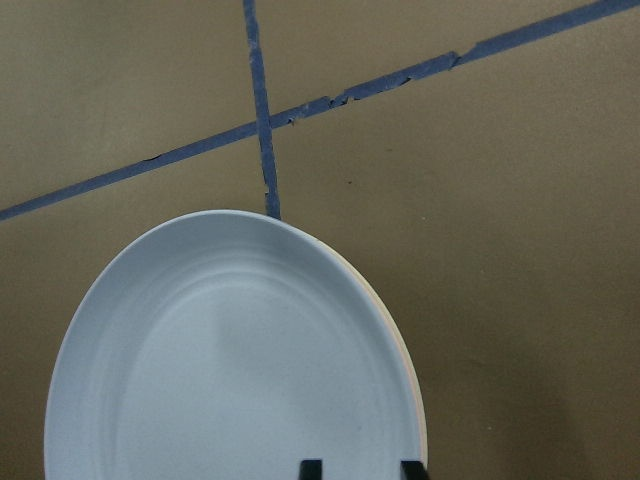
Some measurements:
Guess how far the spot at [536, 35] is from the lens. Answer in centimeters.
~24.8 centimeters
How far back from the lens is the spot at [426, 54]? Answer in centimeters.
~27.2 centimeters
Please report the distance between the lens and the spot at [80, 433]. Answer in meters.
~0.292 meters
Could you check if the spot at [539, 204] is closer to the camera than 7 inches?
No
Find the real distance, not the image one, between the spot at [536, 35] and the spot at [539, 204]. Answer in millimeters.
~93 millimeters
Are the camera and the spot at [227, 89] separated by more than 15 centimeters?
Yes
